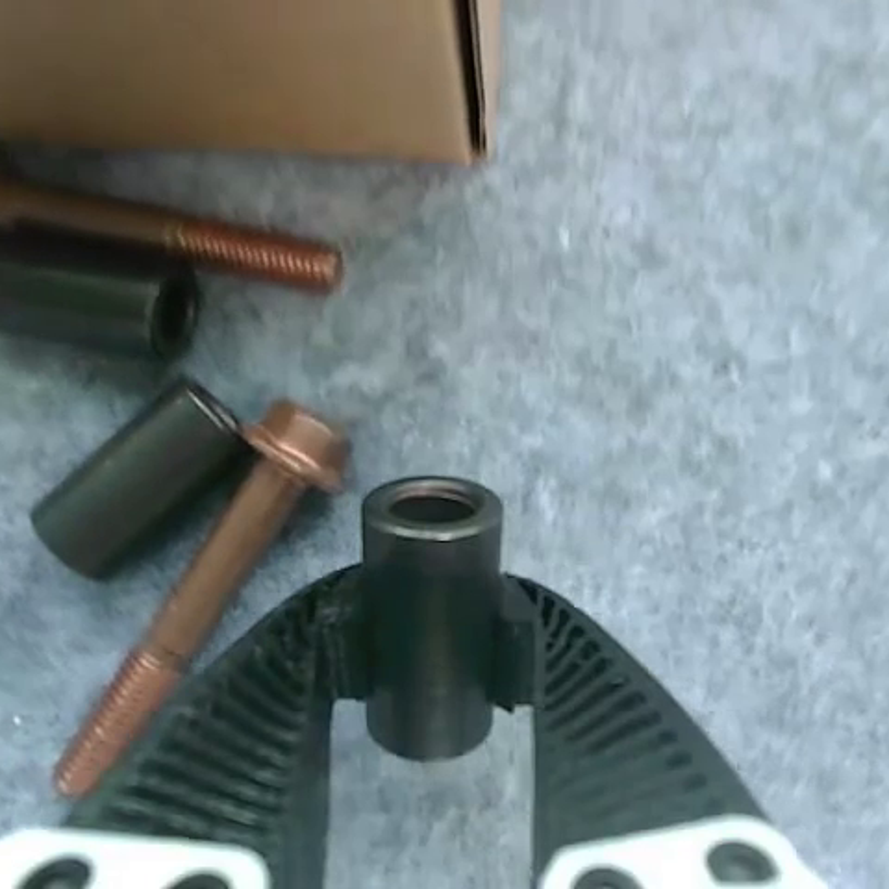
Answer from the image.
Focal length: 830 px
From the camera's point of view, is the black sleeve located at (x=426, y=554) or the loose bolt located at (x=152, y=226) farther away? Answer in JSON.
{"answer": "loose bolt"}
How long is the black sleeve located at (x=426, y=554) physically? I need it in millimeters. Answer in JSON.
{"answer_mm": 38}
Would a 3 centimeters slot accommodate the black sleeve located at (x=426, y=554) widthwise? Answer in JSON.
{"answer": true}
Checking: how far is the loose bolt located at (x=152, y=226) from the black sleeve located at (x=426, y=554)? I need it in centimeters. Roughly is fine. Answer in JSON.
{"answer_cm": 9}
